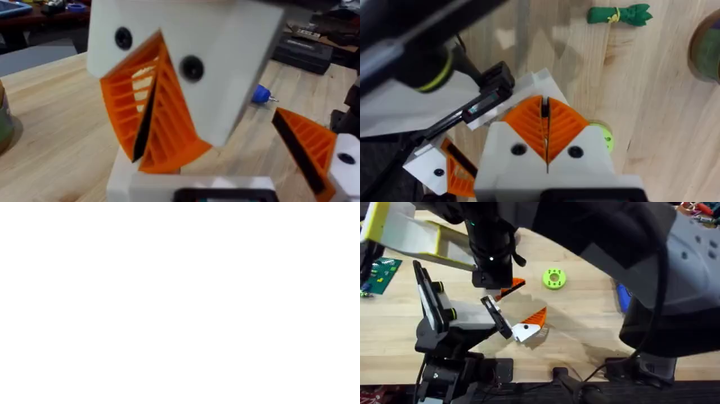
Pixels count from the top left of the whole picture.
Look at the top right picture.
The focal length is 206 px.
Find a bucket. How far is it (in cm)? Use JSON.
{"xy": [706, 50], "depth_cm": 33.2}
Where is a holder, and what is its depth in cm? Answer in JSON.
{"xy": [486, 96], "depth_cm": 17.0}
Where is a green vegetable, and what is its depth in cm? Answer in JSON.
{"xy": [620, 14], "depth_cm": 32.7}
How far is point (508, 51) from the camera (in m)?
0.35
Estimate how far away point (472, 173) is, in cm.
23.2
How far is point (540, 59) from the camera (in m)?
0.36
